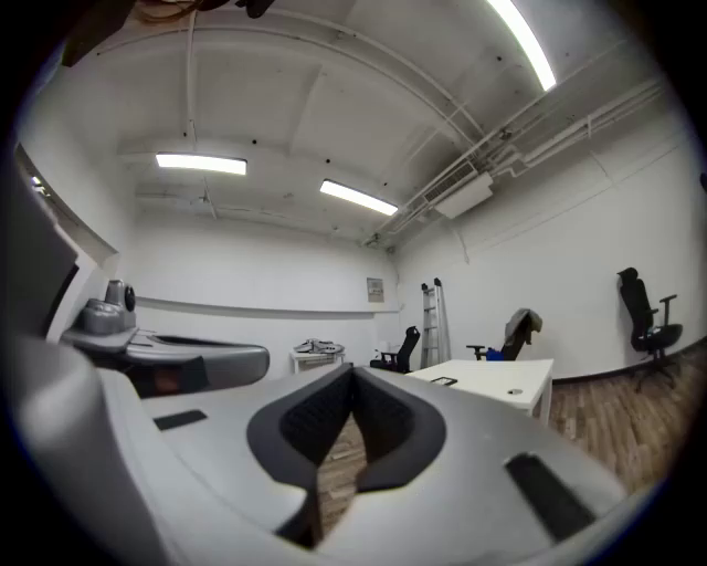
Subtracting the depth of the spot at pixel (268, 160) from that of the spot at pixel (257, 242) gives 0.8m.
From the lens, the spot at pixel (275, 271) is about 2.8m away.
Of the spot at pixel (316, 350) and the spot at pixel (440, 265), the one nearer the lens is the spot at pixel (316, 350).
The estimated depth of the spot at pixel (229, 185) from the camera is 2.1m.
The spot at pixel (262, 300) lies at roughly 2.6m from the camera.
